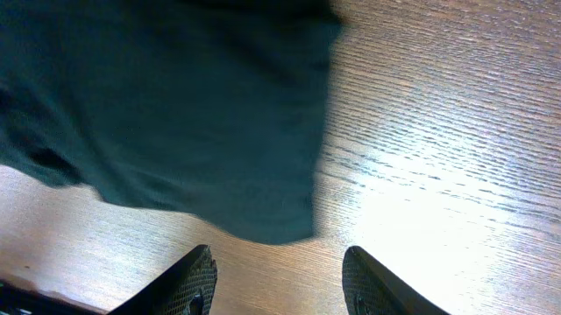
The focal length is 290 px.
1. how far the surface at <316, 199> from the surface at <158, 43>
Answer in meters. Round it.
0.13 m
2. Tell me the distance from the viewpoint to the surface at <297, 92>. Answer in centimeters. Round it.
15 cm
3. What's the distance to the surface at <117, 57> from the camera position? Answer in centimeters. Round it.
16 cm
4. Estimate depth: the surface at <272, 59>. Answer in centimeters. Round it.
14 cm
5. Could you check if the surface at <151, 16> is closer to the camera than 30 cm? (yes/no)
yes
